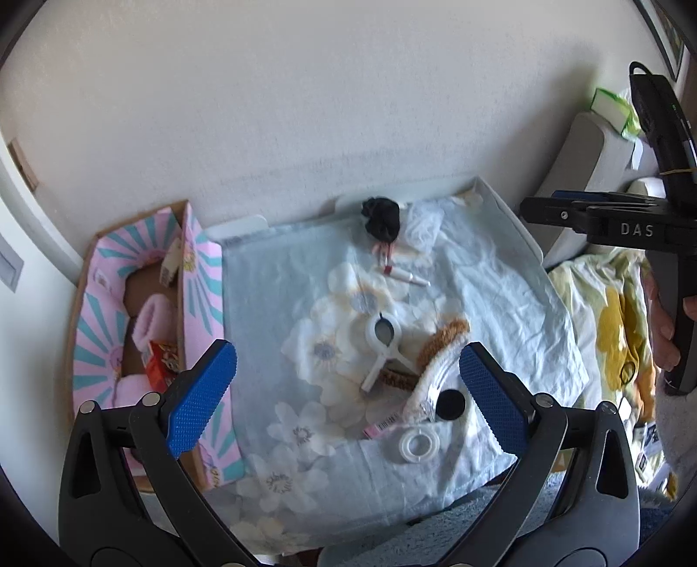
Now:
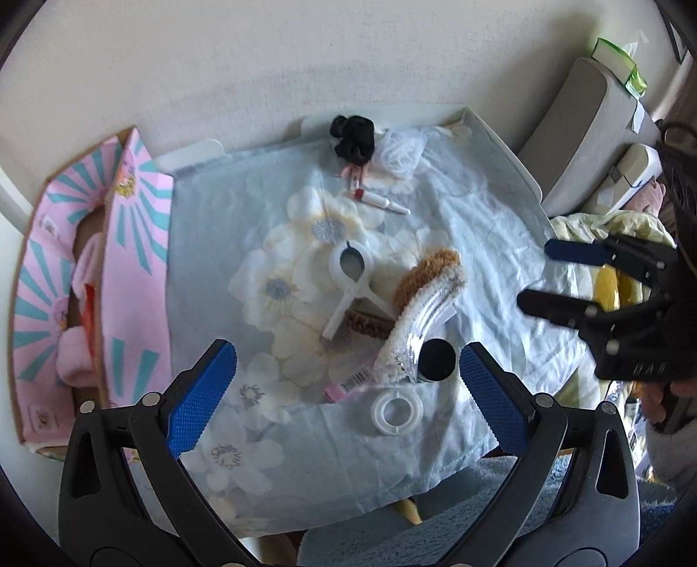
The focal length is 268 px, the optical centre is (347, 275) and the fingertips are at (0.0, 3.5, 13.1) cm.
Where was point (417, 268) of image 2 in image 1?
[436, 335]
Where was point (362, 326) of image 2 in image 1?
[394, 381]
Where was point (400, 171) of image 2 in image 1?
[421, 246]
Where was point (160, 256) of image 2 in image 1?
[217, 318]
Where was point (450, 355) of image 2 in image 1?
[461, 401]
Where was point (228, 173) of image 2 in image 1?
[272, 246]
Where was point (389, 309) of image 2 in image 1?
[414, 367]
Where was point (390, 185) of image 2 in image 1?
[412, 259]
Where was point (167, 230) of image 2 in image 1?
[221, 295]
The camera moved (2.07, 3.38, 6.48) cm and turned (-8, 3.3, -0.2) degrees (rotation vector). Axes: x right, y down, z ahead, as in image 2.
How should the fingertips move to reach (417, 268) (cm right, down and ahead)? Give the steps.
Match in image 1: (436, 335)
Lens distortion: too large to triangulate
Estimated depth ≈ 23.1 cm
Right of the camera ≈ 6.2 cm
Down from the camera ≈ -0.6 cm
Offset = (right, down, depth) - fingertips = (6.2, -0.6, 23.1) - (0.0, 3.5, 13.1) = (6.2, -4.1, 10.0) cm
Would the fingertips close on that exact spot? no
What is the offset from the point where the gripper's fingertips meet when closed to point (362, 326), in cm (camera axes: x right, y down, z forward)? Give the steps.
Match in image 1: (394, 381)
Lens distortion: too large to triangulate
Estimated depth ≈ 23.4 cm
Right of the camera = (x - centre x) * depth / focal length = (362 - 347) * 23.4 / 268 = 1.3 cm
Down from the camera = (y - centre y) * depth / focal length = (326 - 275) * 23.4 / 268 = 4.5 cm
Offset = (right, down, depth) - fingertips = (1.3, 4.5, 23.4) - (0.0, 3.5, 13.1) = (1.3, 1.0, 10.3) cm
Would the fingertips close on that exact spot? no
